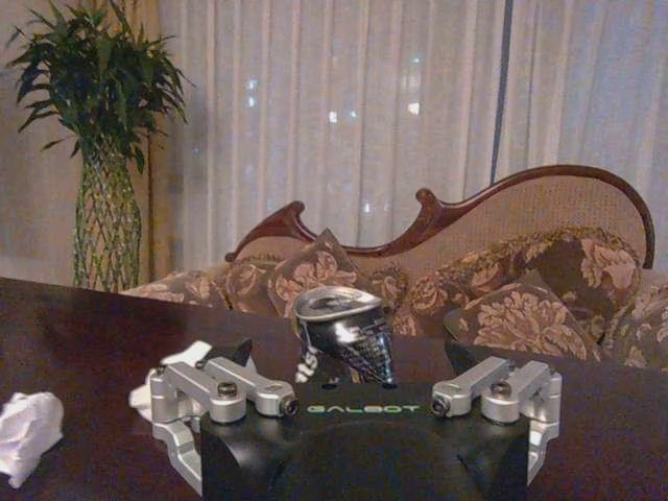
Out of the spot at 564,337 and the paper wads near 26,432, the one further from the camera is the spot at 564,337.
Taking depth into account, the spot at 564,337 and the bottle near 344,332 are 1.15 m apart.
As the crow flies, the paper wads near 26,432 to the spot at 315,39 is 2.49 m.
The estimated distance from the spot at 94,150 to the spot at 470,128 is 1.89 m.
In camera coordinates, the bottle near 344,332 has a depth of 0.23 m.
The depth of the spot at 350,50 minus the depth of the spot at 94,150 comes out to 0.36 m.
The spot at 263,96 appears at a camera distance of 2.48 m.
